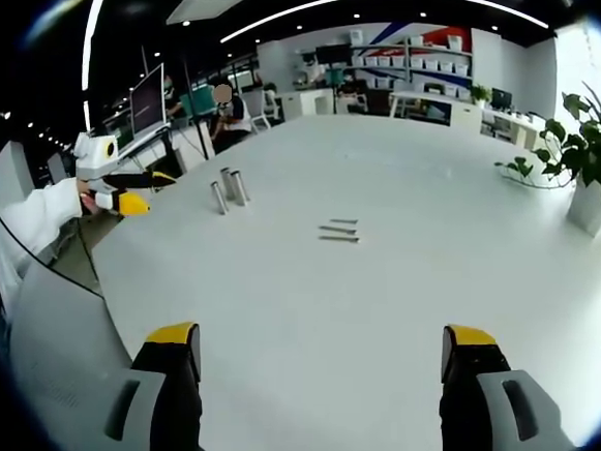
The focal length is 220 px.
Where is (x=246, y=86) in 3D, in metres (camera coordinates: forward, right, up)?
(4.642, -1.403, 3.538)

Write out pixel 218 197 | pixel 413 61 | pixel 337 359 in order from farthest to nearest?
pixel 413 61
pixel 218 197
pixel 337 359

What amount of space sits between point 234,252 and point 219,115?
254.5 cm

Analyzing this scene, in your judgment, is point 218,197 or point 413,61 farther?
point 413,61

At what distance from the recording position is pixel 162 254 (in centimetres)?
32.5

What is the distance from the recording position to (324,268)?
255mm

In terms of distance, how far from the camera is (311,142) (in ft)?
2.195

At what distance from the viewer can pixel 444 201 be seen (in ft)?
1.064

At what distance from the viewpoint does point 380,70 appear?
13.308 ft

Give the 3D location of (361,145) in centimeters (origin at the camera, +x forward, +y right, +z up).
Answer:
(59.1, 17.6, 23.5)

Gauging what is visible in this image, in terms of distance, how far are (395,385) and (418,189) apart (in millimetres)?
337

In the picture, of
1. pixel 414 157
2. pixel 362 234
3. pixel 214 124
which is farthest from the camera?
pixel 214 124

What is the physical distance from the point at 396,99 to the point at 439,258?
3078 mm

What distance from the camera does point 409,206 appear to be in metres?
0.326

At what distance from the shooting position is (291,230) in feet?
1.063

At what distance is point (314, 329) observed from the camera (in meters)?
0.195

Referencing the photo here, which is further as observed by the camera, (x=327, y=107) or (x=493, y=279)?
(x=327, y=107)

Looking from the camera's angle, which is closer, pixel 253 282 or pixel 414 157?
pixel 253 282

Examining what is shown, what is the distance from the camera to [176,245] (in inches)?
13.33

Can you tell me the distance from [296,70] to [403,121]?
5.164m

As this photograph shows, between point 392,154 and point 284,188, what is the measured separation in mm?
300

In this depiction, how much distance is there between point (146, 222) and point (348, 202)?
0.460m

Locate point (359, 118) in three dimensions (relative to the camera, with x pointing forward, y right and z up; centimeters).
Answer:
(91.5, 27.1, 50.5)
